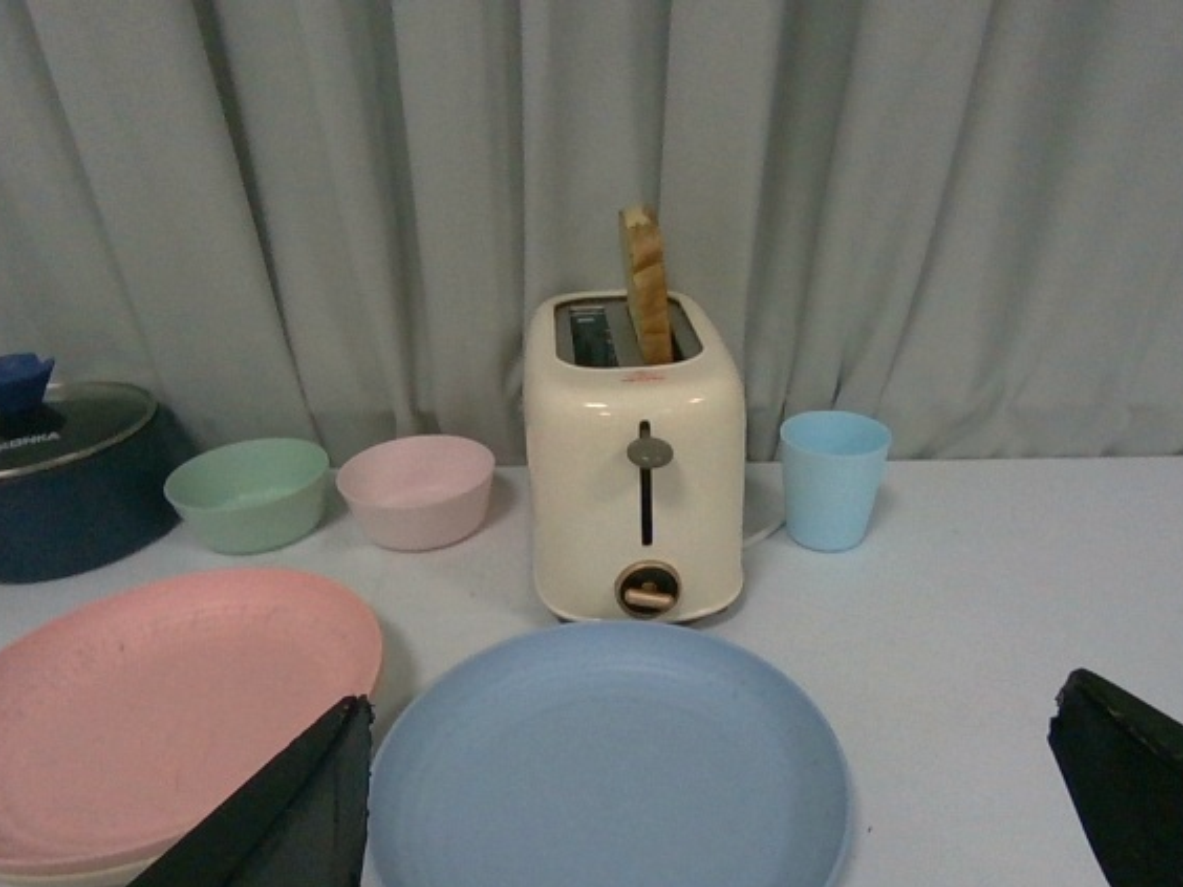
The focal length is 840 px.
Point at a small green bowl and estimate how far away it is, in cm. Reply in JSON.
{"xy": [277, 477], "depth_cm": 68.2}
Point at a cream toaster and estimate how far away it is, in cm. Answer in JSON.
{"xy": [636, 445], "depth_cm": 44.7}
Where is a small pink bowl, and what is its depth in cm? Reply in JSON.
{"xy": [422, 514], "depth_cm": 59.4}
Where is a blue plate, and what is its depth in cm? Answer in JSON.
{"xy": [607, 808], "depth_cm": 40.5}
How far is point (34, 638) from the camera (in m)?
0.496
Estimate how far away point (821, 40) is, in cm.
54.8
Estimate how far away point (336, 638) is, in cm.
51.0
